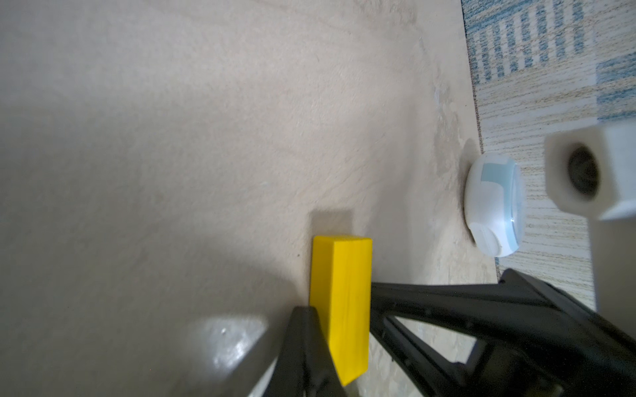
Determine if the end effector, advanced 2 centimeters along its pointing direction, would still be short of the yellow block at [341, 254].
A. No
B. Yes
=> A
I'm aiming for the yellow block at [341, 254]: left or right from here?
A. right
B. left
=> A
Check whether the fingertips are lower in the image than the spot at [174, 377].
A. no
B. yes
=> A
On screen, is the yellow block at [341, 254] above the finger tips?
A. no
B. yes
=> B
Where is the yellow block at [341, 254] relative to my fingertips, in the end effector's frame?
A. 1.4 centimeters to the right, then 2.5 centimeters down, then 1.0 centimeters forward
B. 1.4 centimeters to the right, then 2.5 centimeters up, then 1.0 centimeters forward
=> B
